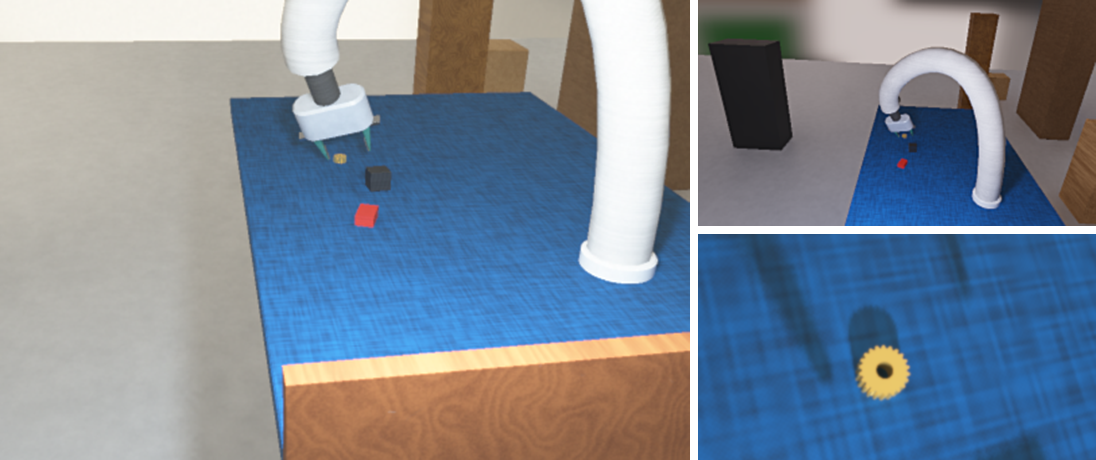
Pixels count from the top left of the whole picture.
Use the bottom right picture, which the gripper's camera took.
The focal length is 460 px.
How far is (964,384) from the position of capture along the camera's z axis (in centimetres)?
19.9

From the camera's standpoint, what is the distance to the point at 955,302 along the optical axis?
0.210m

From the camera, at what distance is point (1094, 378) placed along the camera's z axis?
217mm

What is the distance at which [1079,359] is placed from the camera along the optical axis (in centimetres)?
21.8

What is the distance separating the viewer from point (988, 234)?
0.226 metres

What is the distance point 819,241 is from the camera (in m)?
0.203

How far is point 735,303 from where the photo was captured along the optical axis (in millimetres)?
186

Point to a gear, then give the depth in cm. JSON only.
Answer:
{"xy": [884, 363], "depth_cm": 18.6}
